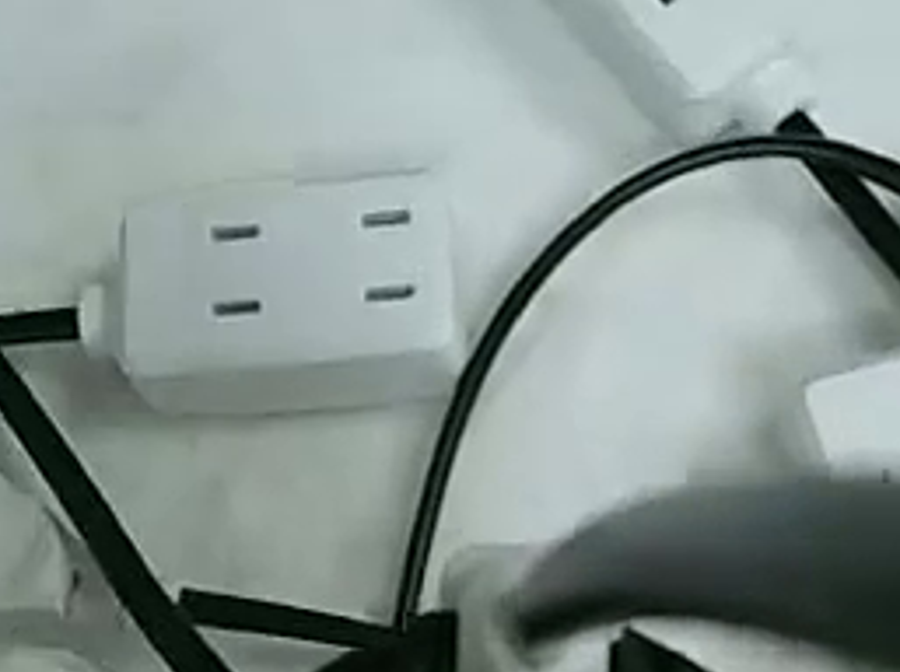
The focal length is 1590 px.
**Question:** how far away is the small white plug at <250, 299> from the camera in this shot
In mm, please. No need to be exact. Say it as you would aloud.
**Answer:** two hundred thirty-six millimetres

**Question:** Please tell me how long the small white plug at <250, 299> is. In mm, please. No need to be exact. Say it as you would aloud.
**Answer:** fifty-seven millimetres

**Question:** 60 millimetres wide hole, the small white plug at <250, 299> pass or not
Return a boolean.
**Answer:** true

